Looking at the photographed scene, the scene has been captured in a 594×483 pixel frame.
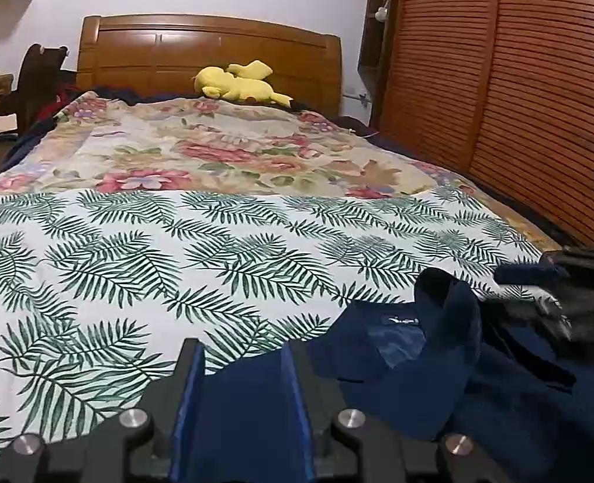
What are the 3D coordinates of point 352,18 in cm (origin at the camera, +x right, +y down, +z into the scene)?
(39.5, -140.1, 193.9)

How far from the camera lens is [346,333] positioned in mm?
352

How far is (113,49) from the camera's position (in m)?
1.50

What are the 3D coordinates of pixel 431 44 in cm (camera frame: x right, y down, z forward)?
(64.3, -89.3, 138.1)

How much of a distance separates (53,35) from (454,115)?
2042 millimetres

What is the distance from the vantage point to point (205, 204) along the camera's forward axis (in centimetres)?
66.0

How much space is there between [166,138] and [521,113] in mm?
1201

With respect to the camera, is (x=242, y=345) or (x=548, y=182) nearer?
(x=242, y=345)

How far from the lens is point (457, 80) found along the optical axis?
4.136ft

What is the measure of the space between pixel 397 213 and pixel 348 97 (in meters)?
1.64

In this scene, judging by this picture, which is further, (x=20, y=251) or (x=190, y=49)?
(x=190, y=49)

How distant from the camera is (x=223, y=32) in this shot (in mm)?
1689

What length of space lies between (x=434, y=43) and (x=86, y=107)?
1556 mm

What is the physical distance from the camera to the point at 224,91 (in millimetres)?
1592

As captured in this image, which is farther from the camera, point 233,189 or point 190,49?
point 190,49

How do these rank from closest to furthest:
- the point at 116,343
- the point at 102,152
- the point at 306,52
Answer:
the point at 116,343 → the point at 102,152 → the point at 306,52

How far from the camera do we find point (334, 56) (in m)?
1.97

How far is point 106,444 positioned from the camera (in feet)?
0.20

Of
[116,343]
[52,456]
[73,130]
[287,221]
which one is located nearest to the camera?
[52,456]

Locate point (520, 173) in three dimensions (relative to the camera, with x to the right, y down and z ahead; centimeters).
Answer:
(75.3, -23.0, 101.8)

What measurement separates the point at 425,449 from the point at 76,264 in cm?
46.7

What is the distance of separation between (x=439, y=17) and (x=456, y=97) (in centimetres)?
41.9

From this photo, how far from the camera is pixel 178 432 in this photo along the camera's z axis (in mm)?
70
